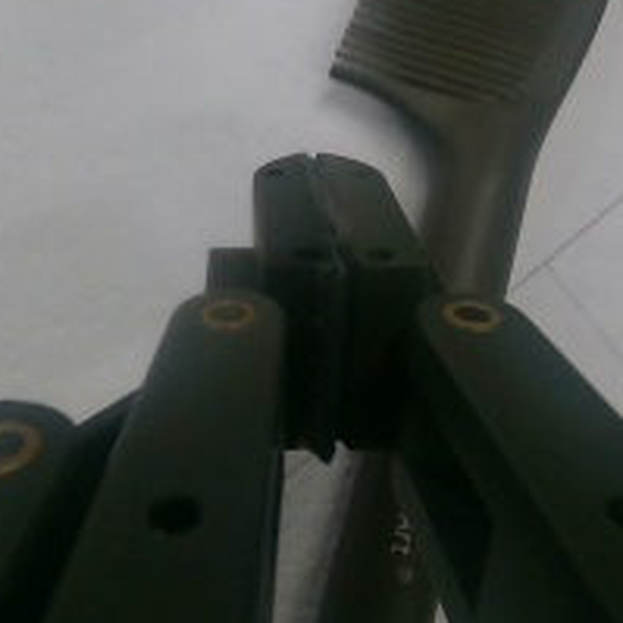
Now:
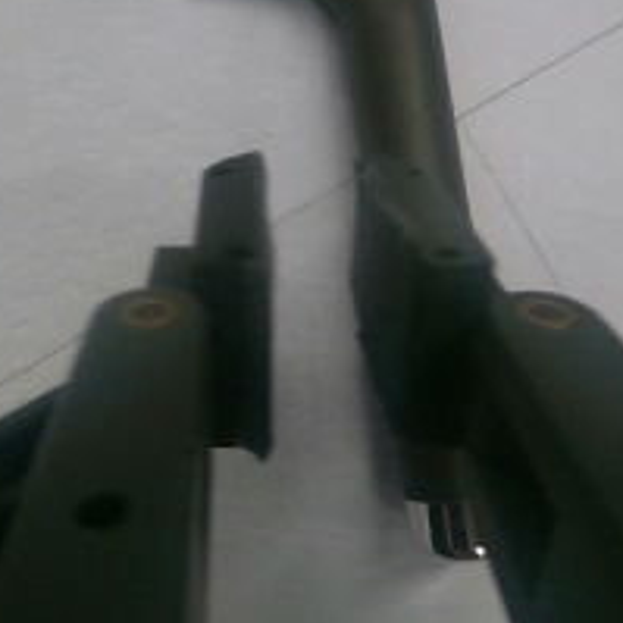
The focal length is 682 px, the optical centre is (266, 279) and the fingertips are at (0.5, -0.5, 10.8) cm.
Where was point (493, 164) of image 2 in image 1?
[585, 304]
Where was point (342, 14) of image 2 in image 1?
[440, 163]
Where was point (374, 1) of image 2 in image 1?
[471, 161]
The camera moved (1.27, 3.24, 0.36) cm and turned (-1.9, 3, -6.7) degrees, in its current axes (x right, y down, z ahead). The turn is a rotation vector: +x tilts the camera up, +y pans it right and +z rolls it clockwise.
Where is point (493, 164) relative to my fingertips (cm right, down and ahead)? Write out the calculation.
Match in image 1: (585, 304)
Lens distortion: small
Corrected for the turn = (585, 304) rotated by (1.9, -3, 6.7) degrees = (538, 315)
Parallax in y = 315 - 164 = 151 px
Pixels from centre = 315 - 279 = 36 px
Depth = (focal length * move down - pixels from centre * move ahead) / parallax = (682 * 3.24 - 36 * 0.36) / 151 = (2209.68 - 12.96) / 151 = 2196.72 / 151 = 14.5 cm
Right of the camera = (x - centre x) * depth / focal length = (493 - 266) * 14.5 / 682 = 4.8 cm
Down from the camera = (y - centre y) * depth / focal length = (164 - 279) * 14.5 / 682 = -2.4 cm
Offset = (right, down, depth) - fingertips = (4.8, -2.4, 14.5) - (0.5, -0.5, 10.8) = (4.3, -1.9, 3.7) cm
Would the fingertips close on that exact spot? no
